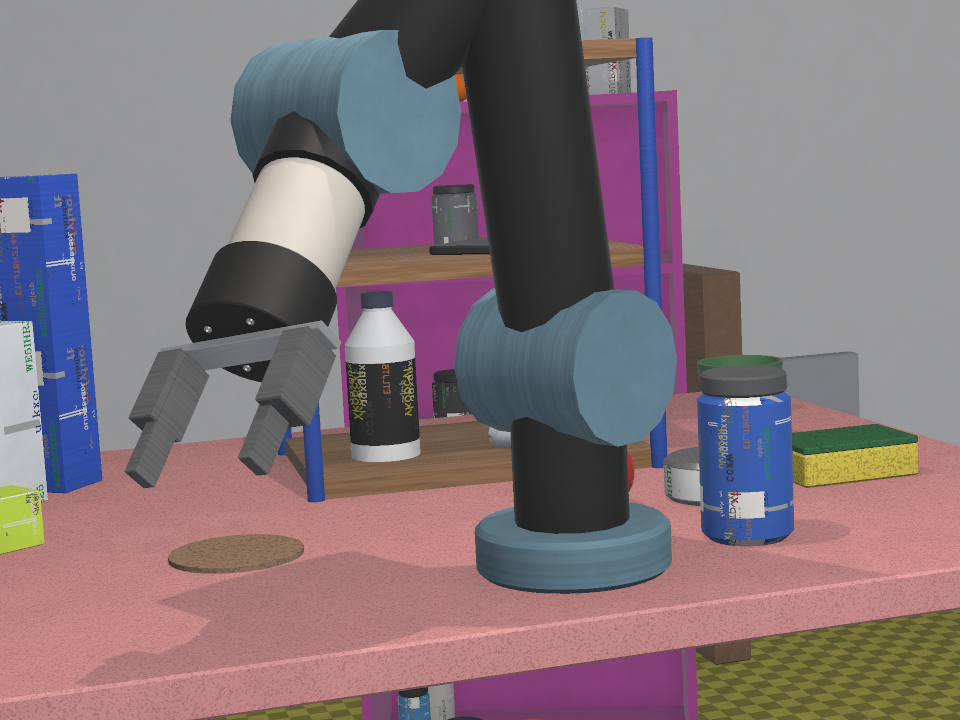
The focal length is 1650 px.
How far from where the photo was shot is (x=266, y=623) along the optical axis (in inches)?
42.25

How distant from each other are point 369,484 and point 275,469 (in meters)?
0.169

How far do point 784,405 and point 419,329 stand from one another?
2.122 meters

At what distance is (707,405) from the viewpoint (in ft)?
3.945

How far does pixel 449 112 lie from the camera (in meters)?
1.089

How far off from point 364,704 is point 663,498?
73.87 inches

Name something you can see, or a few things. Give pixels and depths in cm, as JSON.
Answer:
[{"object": "coaster", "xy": [236, 553], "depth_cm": 124.6}, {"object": "sponge", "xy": [852, 455], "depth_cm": 139.3}]

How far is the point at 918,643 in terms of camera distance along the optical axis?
12.234 ft

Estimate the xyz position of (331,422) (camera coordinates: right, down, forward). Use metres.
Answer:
(-0.450, 0.189, 5.010)

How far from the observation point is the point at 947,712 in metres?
3.292

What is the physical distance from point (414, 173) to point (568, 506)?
24.9cm

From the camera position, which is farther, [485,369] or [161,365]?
[485,369]

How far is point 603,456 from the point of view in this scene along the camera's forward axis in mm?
1125

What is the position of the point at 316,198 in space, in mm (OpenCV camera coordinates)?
(-101, -99, 1018)

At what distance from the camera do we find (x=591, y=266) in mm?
1104

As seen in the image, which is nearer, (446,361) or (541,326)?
(541,326)

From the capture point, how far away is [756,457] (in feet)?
3.908

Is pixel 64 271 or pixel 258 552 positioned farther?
pixel 64 271
